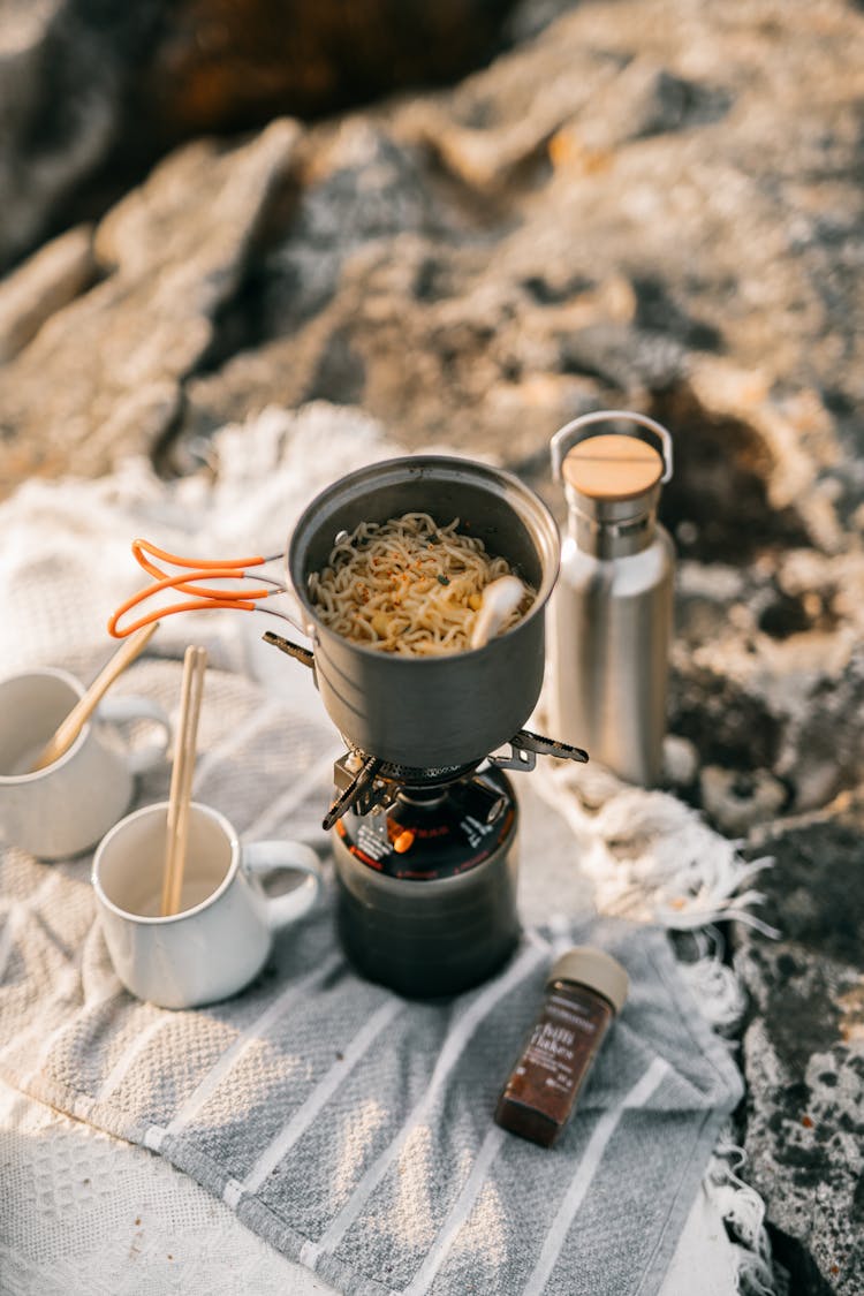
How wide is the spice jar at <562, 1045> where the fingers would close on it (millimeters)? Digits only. 36
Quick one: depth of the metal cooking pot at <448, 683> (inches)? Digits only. 30.4
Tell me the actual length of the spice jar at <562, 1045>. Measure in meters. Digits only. 0.106
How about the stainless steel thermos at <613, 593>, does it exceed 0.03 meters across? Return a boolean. true
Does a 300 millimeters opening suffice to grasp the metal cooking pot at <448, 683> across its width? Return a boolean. true
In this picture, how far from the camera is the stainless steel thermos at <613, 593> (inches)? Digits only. 38.7
